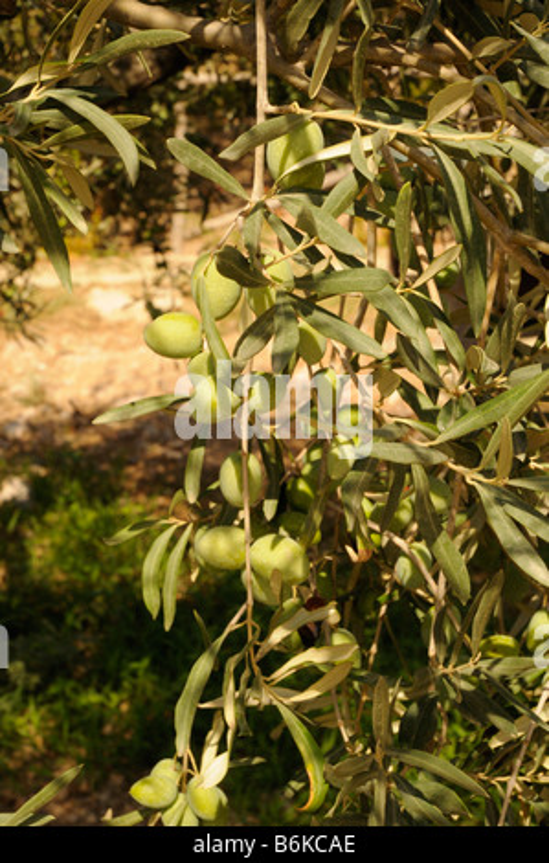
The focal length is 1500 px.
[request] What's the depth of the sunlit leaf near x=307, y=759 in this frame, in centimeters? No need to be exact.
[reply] 54 cm.
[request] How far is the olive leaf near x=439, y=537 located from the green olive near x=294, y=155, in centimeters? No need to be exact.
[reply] 15 cm.
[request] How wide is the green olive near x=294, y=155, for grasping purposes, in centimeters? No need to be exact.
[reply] 2 cm.
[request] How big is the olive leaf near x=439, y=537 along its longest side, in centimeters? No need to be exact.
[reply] 5 cm.
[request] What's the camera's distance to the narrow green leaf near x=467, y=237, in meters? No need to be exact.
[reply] 0.52 m.
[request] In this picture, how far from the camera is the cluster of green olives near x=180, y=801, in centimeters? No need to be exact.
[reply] 57 cm.
